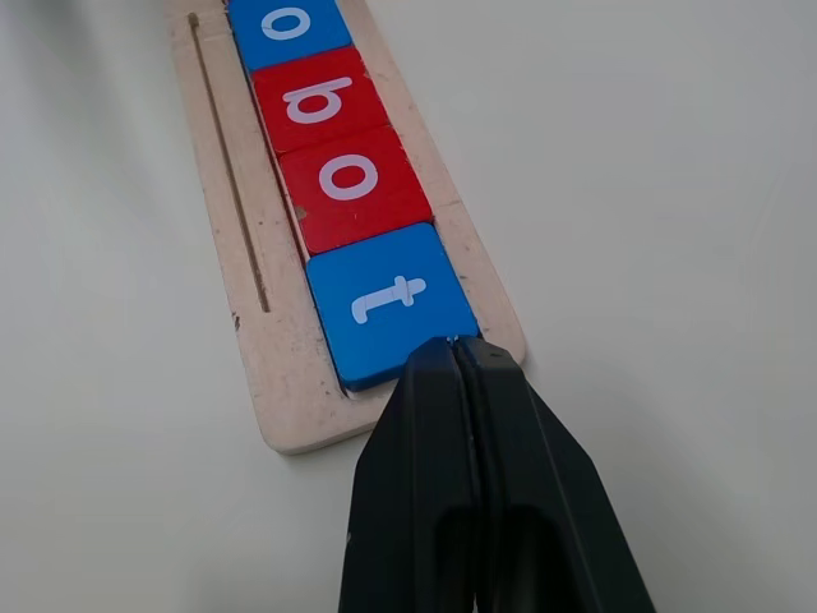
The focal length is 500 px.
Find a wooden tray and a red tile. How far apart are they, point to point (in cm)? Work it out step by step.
Wooden tray: at (304, 411), depth ≈ 10.3 cm
Red tile: at (352, 185), depth ≈ 12.4 cm
Difference across the image ≈ 5.2 cm
Depth difference = 12.4 - 10.3 = 2.1 cm
Straight-line distance = √(difference across the image² + depth difference²) = √(5.2² + 2.1²) = 5.6 cm
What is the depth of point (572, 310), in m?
0.119
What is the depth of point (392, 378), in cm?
10.7
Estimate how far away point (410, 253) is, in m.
0.116
